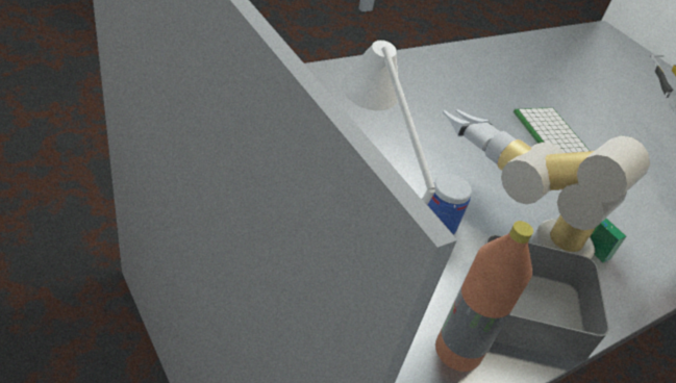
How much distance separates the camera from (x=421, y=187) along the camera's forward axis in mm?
1383

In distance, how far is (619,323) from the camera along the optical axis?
3.876 ft

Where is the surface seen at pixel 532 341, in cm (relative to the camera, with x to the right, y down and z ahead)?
(34.8, 26.9, 108.2)

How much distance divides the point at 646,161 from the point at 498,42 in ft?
3.126

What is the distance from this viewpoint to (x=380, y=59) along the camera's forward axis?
1008mm

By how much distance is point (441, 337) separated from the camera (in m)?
1.046

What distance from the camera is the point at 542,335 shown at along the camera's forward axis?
1.067 meters

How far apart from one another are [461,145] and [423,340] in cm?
61.0

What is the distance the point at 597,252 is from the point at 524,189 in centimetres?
24.9

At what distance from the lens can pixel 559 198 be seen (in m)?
1.196

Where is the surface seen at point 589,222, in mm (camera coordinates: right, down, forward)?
(485, 59, 1169)

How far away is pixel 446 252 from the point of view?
1.583 feet

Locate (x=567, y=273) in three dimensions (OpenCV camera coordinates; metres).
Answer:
(0.463, 0.165, 1.221)

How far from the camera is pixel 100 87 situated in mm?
2518

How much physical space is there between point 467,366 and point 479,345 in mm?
66

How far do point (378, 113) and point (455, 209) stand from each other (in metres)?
0.442

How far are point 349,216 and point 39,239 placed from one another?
1625 mm

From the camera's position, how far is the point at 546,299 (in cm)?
119.3
